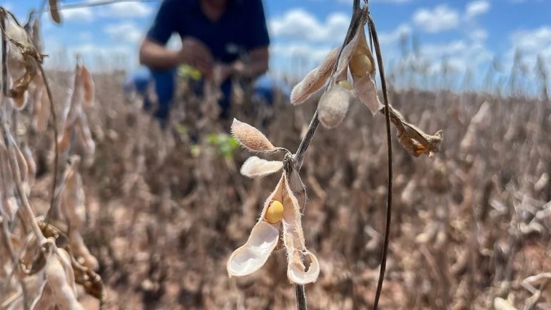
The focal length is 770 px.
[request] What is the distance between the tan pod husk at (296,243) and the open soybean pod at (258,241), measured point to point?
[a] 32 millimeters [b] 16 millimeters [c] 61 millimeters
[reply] [b] 16 millimeters
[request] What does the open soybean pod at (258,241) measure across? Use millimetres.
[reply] 11 millimeters
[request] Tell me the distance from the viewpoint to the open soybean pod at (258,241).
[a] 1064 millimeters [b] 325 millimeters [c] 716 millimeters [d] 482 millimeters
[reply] [b] 325 millimeters
